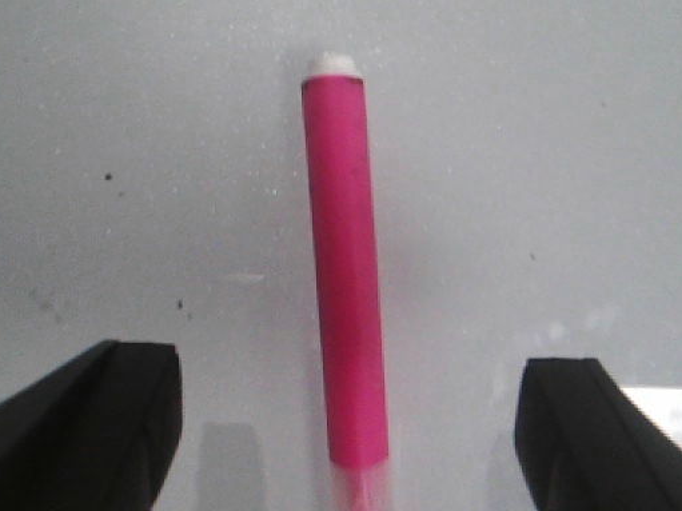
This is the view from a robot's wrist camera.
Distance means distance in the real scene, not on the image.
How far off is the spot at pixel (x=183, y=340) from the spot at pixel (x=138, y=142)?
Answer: 5.4 centimeters.
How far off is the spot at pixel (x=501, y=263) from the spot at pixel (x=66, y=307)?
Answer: 11.6 centimeters.
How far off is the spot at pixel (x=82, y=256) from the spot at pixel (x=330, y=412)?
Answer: 7.8 centimeters.
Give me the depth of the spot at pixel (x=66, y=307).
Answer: 17.7 centimeters.
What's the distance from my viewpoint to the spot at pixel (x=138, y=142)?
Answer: 17.5 centimeters.
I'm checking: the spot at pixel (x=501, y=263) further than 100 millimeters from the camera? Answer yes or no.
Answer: Yes.
